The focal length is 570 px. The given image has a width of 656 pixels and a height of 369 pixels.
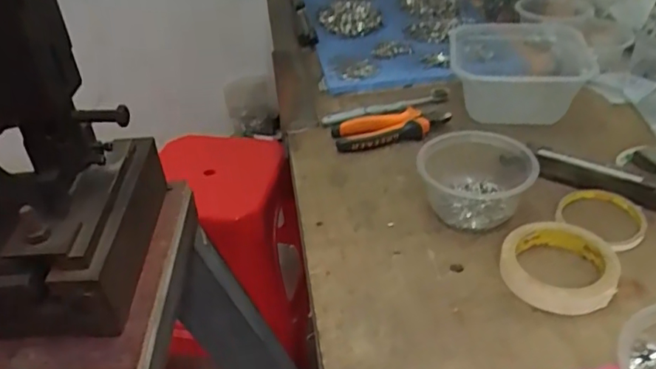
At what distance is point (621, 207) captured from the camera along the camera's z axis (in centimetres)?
58.1

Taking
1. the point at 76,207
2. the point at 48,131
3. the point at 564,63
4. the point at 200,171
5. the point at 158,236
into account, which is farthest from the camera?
the point at 200,171

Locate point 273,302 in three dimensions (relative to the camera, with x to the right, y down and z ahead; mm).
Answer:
(-113, 246, 1185)

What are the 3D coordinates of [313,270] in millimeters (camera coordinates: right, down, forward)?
(-14, 82, 541)

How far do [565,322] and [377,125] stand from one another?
32.5 centimetres

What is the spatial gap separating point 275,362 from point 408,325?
1.835 feet

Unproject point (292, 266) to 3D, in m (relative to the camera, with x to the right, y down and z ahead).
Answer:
(-0.091, 0.214, 1.479)

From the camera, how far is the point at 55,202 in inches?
22.09

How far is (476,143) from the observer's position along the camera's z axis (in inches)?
23.60

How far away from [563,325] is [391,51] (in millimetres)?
538

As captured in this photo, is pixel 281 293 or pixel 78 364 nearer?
pixel 78 364

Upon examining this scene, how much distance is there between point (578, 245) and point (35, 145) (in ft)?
1.674

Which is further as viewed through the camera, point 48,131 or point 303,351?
point 303,351

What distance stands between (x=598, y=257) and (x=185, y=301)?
577 mm

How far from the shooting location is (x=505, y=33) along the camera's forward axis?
2.709 ft

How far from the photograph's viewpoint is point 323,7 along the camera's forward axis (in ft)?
3.439

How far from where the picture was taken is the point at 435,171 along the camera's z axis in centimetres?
59.7

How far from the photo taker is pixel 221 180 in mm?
1158

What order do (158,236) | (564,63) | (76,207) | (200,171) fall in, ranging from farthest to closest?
(200,171)
(564,63)
(158,236)
(76,207)

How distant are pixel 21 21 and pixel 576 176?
0.546 metres

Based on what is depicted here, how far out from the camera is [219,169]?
3.754ft

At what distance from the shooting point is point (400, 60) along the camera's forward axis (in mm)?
892

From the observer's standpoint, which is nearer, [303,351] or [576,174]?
[576,174]
